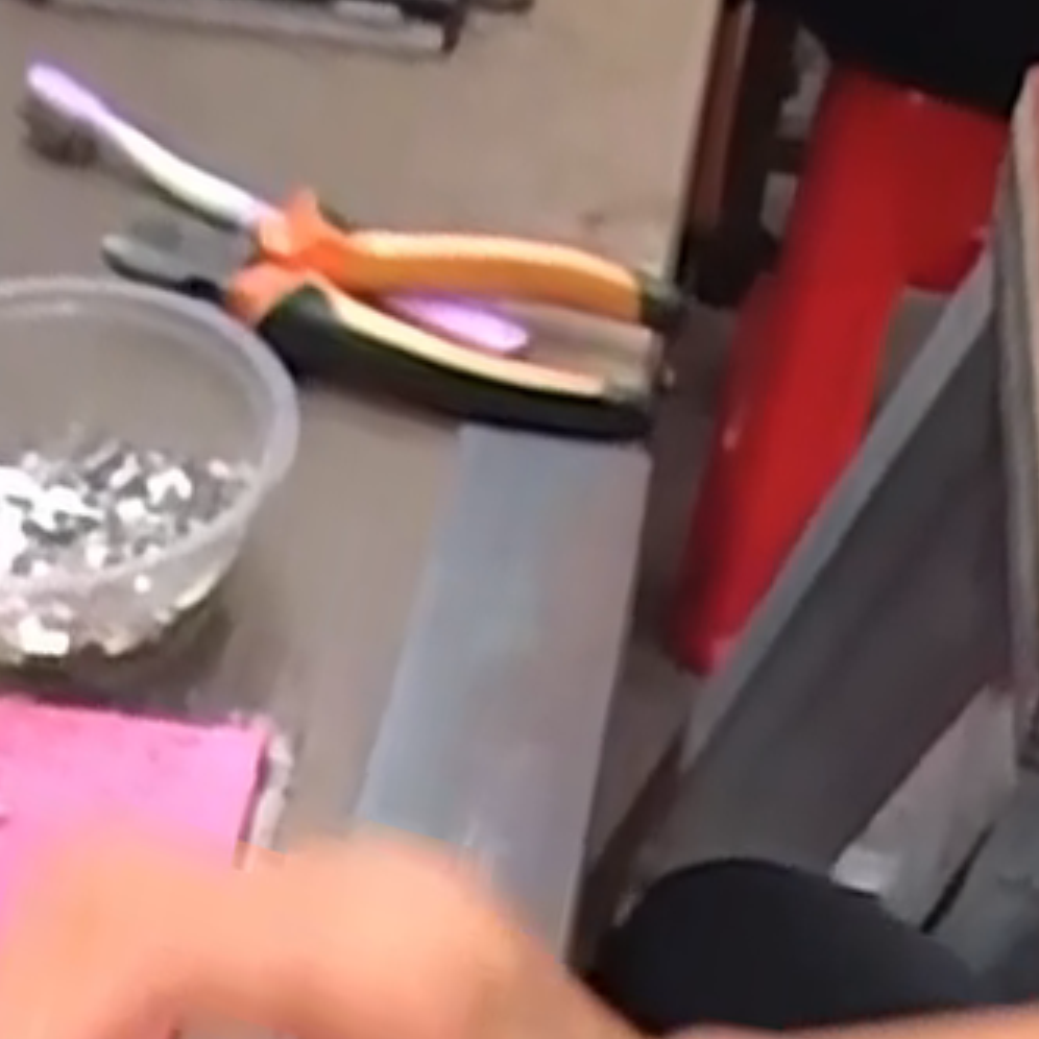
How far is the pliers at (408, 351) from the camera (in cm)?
56.2
